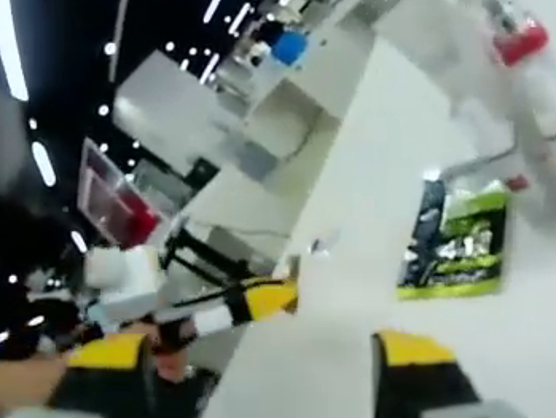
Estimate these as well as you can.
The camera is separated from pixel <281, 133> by 370.2 centimeters.
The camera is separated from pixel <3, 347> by 349.3 centimeters.
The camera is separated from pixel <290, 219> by 230.6 centimeters.
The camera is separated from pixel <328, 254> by 46.8 centimeters.
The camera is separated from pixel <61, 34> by 244.5 centimeters.
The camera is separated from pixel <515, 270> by 20.3 centimeters.
